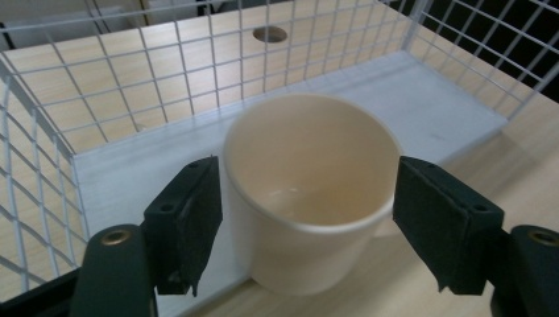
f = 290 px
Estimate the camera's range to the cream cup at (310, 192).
Approximately 8.4 inches.

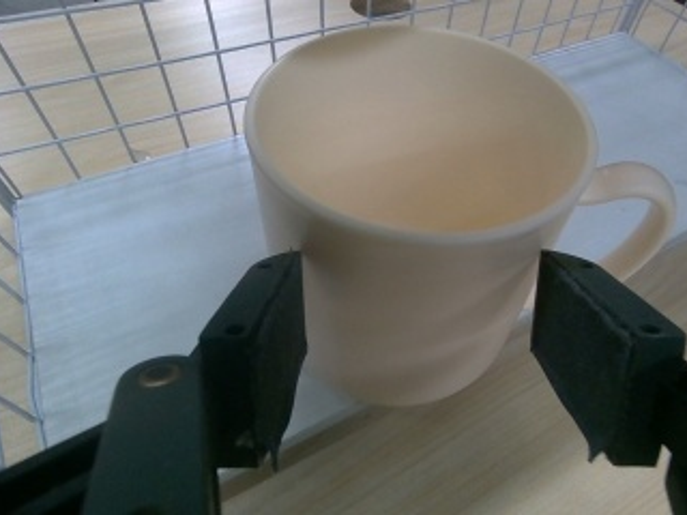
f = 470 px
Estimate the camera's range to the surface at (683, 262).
Approximately 8.5 inches.

